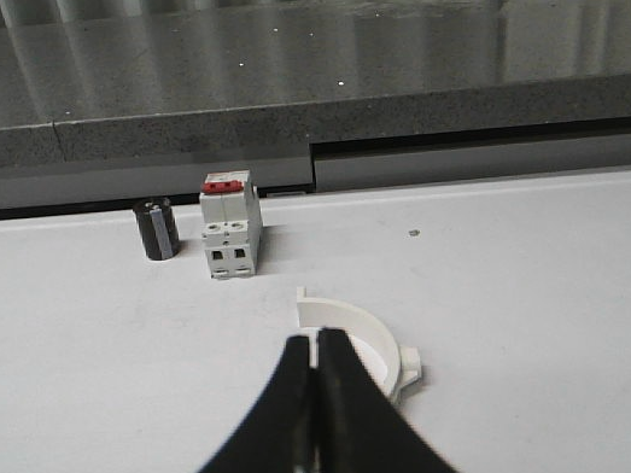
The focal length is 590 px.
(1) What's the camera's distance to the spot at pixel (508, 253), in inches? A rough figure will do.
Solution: It's about 18 inches away.
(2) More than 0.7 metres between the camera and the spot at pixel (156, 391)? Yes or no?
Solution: no
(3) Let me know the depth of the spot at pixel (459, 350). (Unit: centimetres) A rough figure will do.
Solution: 37 centimetres or so.
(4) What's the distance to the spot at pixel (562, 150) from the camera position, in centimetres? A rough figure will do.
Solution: Roughly 56 centimetres from the viewpoint.
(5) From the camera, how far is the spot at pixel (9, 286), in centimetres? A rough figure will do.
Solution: About 49 centimetres.
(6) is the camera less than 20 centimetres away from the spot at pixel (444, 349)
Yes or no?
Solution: no
